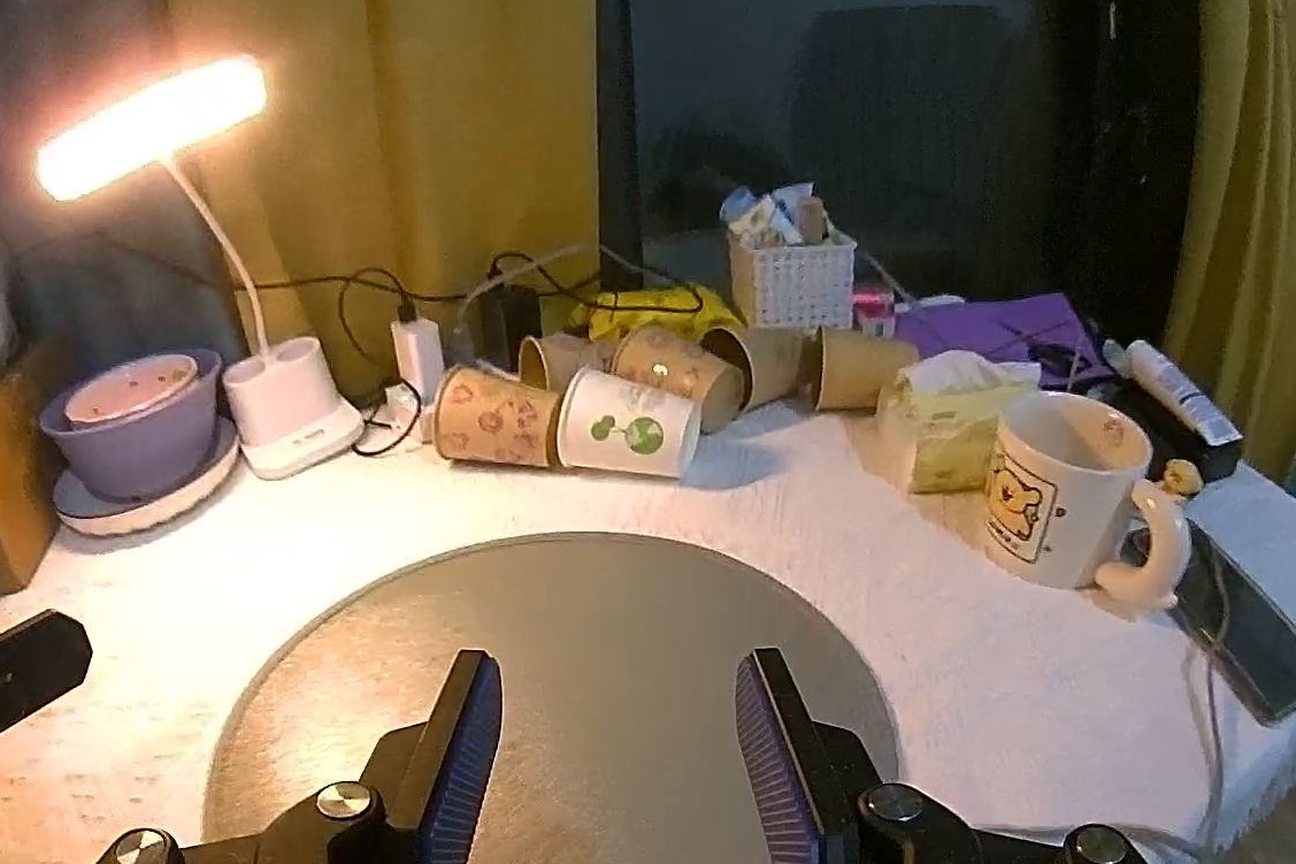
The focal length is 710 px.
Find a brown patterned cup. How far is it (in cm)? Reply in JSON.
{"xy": [496, 432], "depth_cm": 48.0}
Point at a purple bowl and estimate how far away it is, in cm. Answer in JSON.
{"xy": [139, 426], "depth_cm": 42.7}
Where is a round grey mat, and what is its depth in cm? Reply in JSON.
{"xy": [559, 765], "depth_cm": 28.3}
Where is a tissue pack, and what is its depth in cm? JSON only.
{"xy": [956, 420], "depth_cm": 42.1}
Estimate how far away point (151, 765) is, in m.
0.272
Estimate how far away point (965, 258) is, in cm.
94.9
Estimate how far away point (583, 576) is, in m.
0.395
